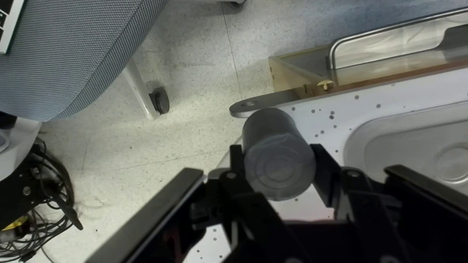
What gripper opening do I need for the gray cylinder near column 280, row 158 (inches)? 1.4 in.
